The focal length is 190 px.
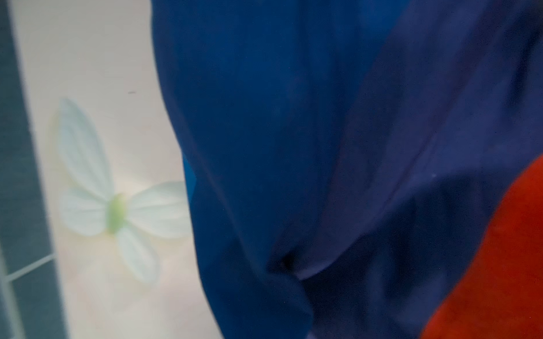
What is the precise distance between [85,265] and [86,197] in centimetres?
5.6

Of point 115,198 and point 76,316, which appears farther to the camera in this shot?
point 76,316

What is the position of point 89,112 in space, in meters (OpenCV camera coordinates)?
(-0.108, -0.031, 0.113)

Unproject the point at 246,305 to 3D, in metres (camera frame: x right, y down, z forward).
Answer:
(-0.011, 0.057, 0.082)

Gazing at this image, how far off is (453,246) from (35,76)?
0.778 ft

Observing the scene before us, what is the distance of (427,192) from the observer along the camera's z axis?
0.280ft

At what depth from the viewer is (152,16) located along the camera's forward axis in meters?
0.094

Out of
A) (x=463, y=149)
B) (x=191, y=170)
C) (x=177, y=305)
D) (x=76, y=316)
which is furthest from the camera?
(x=76, y=316)

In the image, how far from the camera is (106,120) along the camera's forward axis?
11.2 centimetres

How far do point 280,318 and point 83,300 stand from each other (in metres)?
0.185

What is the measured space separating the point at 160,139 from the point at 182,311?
11.2cm

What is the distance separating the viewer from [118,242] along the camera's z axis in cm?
12.8

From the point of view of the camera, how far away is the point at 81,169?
0.401ft

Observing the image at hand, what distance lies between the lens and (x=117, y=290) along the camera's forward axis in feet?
0.453

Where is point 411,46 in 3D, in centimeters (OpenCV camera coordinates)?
(5.2, -4.2, 7.7)

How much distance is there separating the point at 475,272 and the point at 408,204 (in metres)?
0.036

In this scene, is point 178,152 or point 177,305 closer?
point 178,152

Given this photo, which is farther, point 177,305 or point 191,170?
point 177,305

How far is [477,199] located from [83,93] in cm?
20.1

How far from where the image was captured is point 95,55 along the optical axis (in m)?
0.106

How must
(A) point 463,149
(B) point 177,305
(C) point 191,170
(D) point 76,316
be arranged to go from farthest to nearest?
(D) point 76,316 → (B) point 177,305 → (C) point 191,170 → (A) point 463,149

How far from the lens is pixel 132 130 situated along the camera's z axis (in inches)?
4.34

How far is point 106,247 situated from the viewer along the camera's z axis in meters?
0.131
